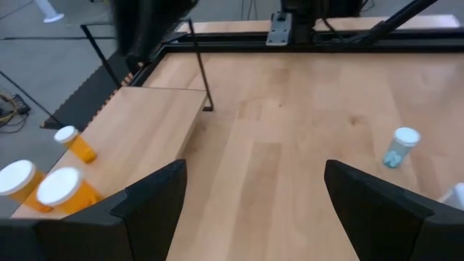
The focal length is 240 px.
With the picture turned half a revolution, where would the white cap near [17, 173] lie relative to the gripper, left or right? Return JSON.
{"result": "right"}

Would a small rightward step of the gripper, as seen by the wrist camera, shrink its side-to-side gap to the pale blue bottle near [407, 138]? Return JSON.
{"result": "yes"}

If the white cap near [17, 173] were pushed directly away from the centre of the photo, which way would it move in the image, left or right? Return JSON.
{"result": "left"}

